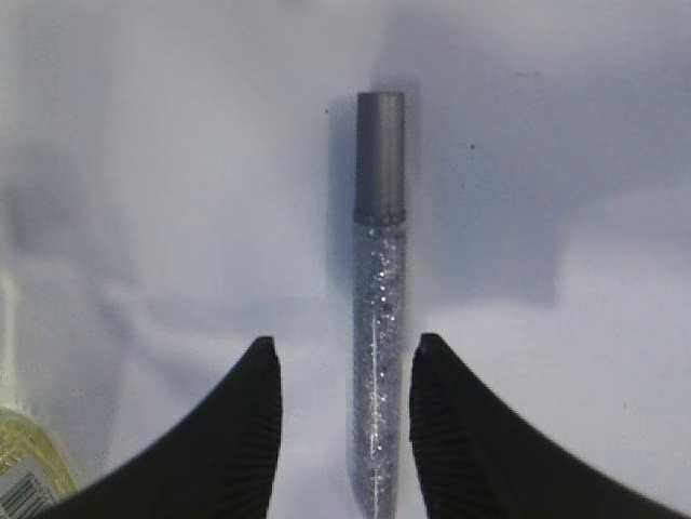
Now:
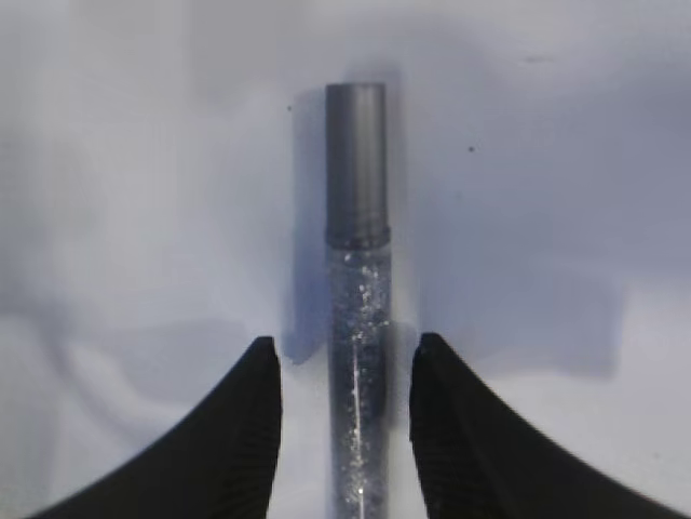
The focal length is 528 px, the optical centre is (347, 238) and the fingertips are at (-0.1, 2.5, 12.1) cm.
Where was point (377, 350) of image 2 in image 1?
[394, 309]
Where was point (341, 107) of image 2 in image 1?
[369, 110]
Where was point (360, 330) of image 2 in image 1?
[379, 292]
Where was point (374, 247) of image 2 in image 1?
[393, 224]
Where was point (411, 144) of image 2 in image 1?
[426, 142]
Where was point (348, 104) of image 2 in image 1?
[375, 107]
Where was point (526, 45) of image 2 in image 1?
[526, 58]
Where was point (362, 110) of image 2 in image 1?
[386, 113]
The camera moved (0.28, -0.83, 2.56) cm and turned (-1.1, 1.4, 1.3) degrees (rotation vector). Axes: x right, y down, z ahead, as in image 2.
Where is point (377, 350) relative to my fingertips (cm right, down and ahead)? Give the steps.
In image 1: (394, 309)
Lens distortion: small
With the camera's turn undone = (394, 309) rotated by (1.1, -1.4, -1.3) degrees = (382, 298)
Parallax in y = 298 − 350 = -52 px
Pixels from centre = 298 − 238 = 60 px
Depth = (focal length × move down − pixels from centre × move ahead) ÷ parallax = (528 × (-0.83) − 60 × 2.56) ÷ (-52) = (-438.24 − 153.6) ÷ (-52) = -591.84 ÷ (-52) = 11.4 cm
Right of the camera = (x − centre x) × depth ÷ focal length = (377 − 347) × 11.4 ÷ 528 = 0.6 cm
Down from the camera = (y − centre y) × depth ÷ focal length = (350 − 238) × 11.4 ÷ 528 = 2.4 cm
Offset = (right, down, depth) − fingertips = (0.6, 2.4, 11.4) − (-0.1, 2.5, 12.1) = (0.7, -0.1, -0.7) cm
Between the fingers? yes
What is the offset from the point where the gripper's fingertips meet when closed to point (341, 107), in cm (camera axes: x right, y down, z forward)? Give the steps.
In image 1: (369, 110)
Lens distortion: small
With the camera's turn undone = (369, 110) rotated by (1.1, -1.4, -1.3) degrees = (353, 99)
Parallax in x = 353 − 341 = 12 px
Pixels from centre = 353 − 347 = 6 px
Depth = (focal length × move right − pixels from centre × move ahead) ÷ parallax = (528 × 0.28 − 6 × 2.56) ÷ 12 = (147.84 − 15.36) ÷ 12 = 132.48 ÷ 12 = 11.0 cm
Right of the camera = (x − centre x) × depth ÷ focal length = (341 − 347) × 11.0 ÷ 528 = -0.1 cm
Down from the camera = (y − centre y) × depth ÷ focal length = (107 − 238) × 11.0 ÷ 528 = -2.7 cm
Offset = (right, down, depth) − fingertips = (-0.1, -2.7, 11.0) − (-0.1, 2.5, 12.1) = (0.0, -5.2, -1.1) cm
Between the fingers? no
